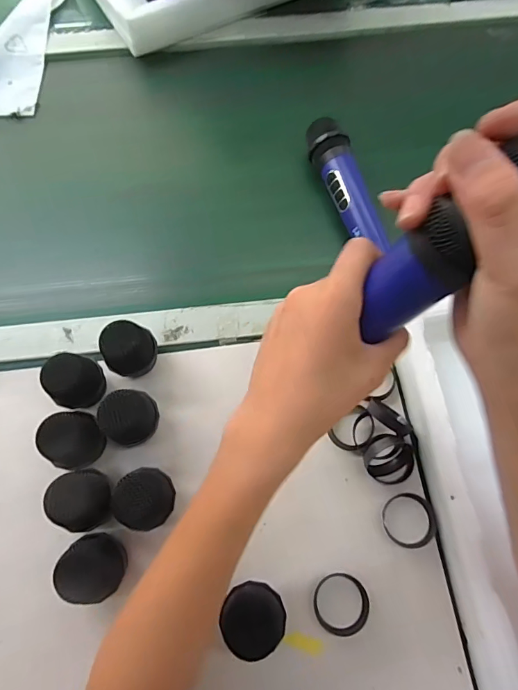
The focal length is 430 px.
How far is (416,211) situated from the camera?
0.203m

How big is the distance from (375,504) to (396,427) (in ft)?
0.241

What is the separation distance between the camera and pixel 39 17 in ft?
1.971

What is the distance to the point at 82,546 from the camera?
0.318 m

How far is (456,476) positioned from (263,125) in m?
0.661

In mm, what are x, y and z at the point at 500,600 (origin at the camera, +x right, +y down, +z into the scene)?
(179, 188, 315)

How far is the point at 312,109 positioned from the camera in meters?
0.740

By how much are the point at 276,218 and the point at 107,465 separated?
624 millimetres

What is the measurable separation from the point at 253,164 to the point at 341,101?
18.3 cm

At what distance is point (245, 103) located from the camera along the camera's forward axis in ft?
2.368

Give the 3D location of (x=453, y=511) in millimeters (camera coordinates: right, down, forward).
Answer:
(153, 132, 337)

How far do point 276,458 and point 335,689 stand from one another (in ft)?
0.781

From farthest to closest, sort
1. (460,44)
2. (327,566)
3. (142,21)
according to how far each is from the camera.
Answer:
(460,44) > (142,21) > (327,566)

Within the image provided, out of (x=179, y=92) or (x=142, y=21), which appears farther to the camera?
(x=179, y=92)

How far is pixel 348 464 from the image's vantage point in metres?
0.390

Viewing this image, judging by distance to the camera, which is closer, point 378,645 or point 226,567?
point 226,567

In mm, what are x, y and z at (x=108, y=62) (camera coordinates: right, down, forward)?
(-209, -393, 595)

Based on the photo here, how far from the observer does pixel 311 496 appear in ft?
1.252

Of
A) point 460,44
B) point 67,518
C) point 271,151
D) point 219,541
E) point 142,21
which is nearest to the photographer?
point 219,541

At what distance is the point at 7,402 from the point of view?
40.5 centimetres

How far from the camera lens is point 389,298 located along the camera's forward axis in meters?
0.226

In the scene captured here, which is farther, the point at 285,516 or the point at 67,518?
the point at 285,516

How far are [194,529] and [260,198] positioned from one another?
70.2 cm
